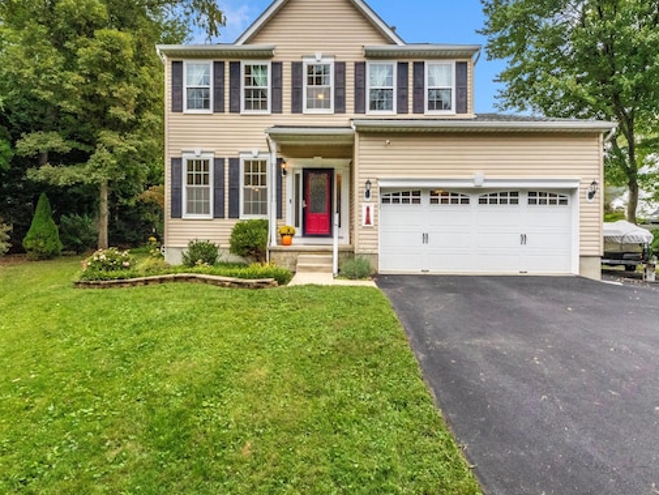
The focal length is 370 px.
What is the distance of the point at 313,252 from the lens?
32.7 feet

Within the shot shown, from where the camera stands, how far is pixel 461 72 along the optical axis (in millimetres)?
11377

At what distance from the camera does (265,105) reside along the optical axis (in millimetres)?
11139

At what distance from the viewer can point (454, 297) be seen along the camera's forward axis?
7.56 meters

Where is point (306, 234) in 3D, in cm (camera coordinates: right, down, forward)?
(-79, -43, 1152)

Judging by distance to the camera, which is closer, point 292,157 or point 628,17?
point 292,157

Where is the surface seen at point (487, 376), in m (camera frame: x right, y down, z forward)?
(1.77, 1.46, 4.39)

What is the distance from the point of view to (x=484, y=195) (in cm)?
994

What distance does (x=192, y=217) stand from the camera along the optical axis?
10910 mm

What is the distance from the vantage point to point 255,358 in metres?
4.42

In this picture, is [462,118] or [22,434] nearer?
[22,434]

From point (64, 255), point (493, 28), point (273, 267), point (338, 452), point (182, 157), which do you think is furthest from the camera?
point (493, 28)

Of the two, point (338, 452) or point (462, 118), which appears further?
point (462, 118)

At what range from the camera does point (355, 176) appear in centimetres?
969

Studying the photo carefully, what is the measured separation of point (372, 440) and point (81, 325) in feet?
15.6

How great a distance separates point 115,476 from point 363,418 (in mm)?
2033

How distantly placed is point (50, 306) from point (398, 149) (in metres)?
8.53

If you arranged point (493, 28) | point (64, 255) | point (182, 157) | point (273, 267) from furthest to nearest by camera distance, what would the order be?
point (493, 28)
point (64, 255)
point (182, 157)
point (273, 267)

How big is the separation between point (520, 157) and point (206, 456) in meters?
10.00

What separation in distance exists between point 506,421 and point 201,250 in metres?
8.34

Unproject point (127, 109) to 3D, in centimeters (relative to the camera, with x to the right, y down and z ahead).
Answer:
(-732, -500, 1243)

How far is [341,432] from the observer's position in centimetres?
321

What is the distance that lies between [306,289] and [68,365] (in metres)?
4.26
